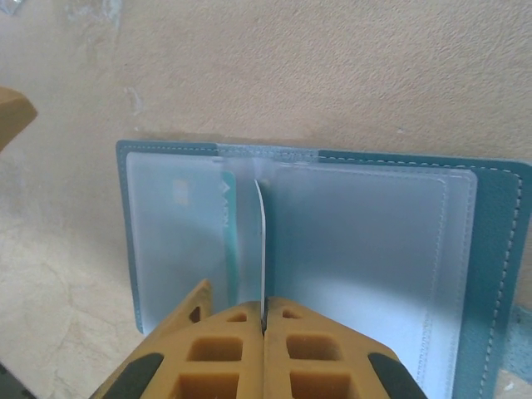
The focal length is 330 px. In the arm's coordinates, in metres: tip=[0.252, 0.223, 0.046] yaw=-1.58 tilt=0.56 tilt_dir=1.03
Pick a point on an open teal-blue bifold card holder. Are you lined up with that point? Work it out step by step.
Open teal-blue bifold card holder: pixel (493, 249)
Spot straight below the gripper: (304, 277)
Gap right in the image ~ 0.055 m
Gap up in the image ~ 0.021 m
Image right, in the arm's axes = (cos(yaw), sin(yaw)) = (cos(-1.58), sin(-1.58)) = (-0.009, -1.000)
Image up, in the arm's axes = (-sin(yaw), cos(yaw)) = (1.000, -0.009)
Move = gap right * image right + gap up * image up = 0.055 * (-0.009, -1.000) + 0.021 * (1.000, -0.009) = (0.021, -0.055) m
Goal = tip + move = (0.252, 0.223) + (0.021, -0.055) = (0.273, 0.168) m
Length of the move = sqrt(0.021**2 + (-0.055)**2) = 0.059 m
Lined up (within 0.02 m)? 0.059 >= 0.02, so no
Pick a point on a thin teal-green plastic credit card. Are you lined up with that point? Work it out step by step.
Thin teal-green plastic credit card: pixel (263, 268)
Spot straight below the gripper: (304, 277)
Gap right in the image ~ -0.016 m
Gap up in the image ~ 0.002 m
Image right, in the arm's axes = (cos(yaw), sin(yaw)) = (cos(-1.58), sin(-1.58)) = (-0.009, -1.000)
Image up, in the arm's axes = (-sin(yaw), cos(yaw)) = (1.000, -0.009)
Move = gap right * image right + gap up * image up = -0.016 * (-0.009, -1.000) + 0.002 * (1.000, -0.009) = (0.002, 0.016) m
Goal = tip + move = (0.252, 0.223) + (0.002, 0.016) = (0.254, 0.239) m
Length of the move = sqrt(0.002**2 + 0.016**2) = 0.016 m
Lined up (within 0.02 m)? 0.016 < 0.02, so yes
